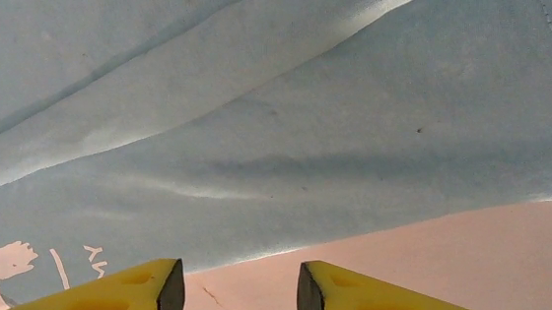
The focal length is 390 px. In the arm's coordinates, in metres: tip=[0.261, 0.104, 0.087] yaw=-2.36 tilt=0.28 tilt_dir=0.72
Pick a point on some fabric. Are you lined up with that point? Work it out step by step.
Fabric: at (312, 112)
Spot straight below the gripper: (291, 146)
Offset right in the picture ≈ 0.007 m
Offset up in the picture ≈ 0.016 m
Picture right, in the arm's axes = (cos(yaw), sin(yaw)) = (cos(-2.36), sin(-2.36)) = (-0.710, -0.704)
Picture up, in the arm's axes = (-sin(yaw), cos(yaw)) = (0.704, -0.710)
Move = offset right × picture right + offset up × picture up = 0.007 × (-0.710, -0.704) + 0.016 × (0.704, -0.710) = (0.006, -0.016) m
Goal = tip + move = (0.261, 0.104) + (0.006, -0.016) = (0.267, 0.088) m
Length of the move = √(0.006² + (-0.016)²) = 0.017 m
Lined up (within 0.02 m)? 0.017 < 0.02, so yes
